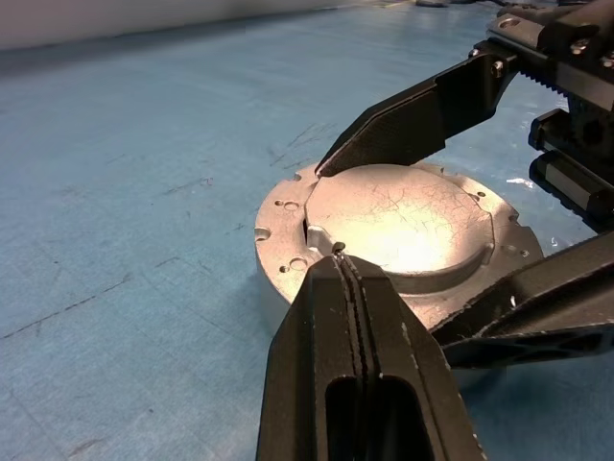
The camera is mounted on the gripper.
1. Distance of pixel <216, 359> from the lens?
126 millimetres
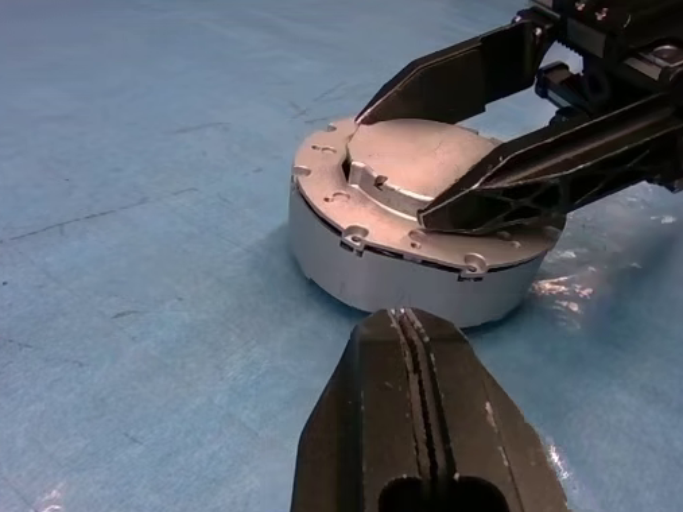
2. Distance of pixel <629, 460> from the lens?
145 millimetres
